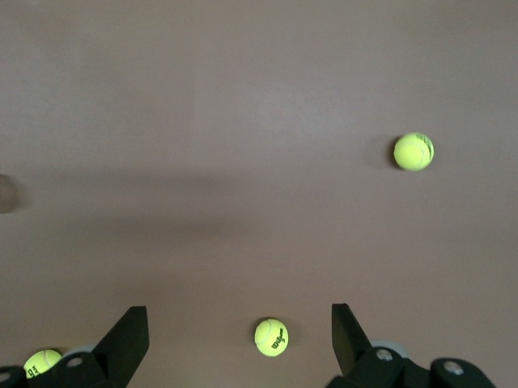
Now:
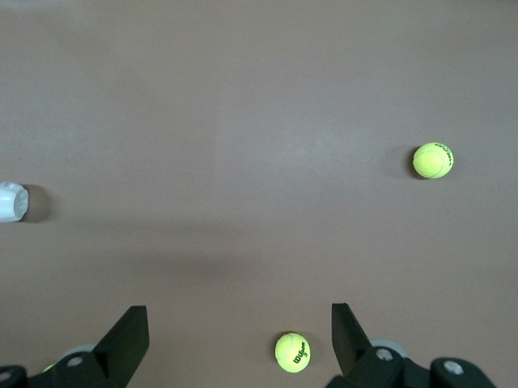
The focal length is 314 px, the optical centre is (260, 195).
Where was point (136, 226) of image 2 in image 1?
[112, 218]
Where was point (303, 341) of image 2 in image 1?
[282, 327]
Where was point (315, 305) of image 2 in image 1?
[293, 293]
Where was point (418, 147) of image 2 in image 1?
[399, 137]
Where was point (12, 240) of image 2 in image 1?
out of view
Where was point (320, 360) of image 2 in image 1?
[298, 344]
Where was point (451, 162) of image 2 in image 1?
[431, 156]
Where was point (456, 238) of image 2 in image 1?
[433, 228]
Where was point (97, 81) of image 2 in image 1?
[61, 64]
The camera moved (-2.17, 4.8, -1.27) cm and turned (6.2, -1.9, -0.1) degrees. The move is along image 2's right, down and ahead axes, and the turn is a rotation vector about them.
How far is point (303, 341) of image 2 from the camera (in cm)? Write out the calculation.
Same point in image 1: (282, 327)
Lens distortion: small
Corrected for the turn = (282, 327) rotated by (-6.2, 1.9, 0.1) degrees = (294, 370)
Parallax in y = 370 - 341 = 29 px
Pixels from centre = 370 - 195 = 175 px
Depth = (focal length * move down - pixels from centre * move ahead) / parallax = (314 * 4.8 - 175 * (-1.27)) / 29 = (1507.2 - (-222.25)) / 29 = 1729.45 / 29 = 59.6 cm
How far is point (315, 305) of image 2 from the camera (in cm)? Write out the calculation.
Same point in image 1: (293, 293)
Lens distortion: small
Corrected for the turn = (293, 293) rotated by (-6.2, 1.9, 0.1) degrees = (305, 332)
Parallax in y = 332 - 305 = 27 px
Pixels from centre = 332 - 195 = 137 px
Depth = (focal length * move down - pixels from centre * move ahead) / parallax = (314 * 4.8 - 137 * (-1.27)) / 27 = (1507.2 - (-173.99)) / 27 = 1681.19 / 27 = 62.3 cm
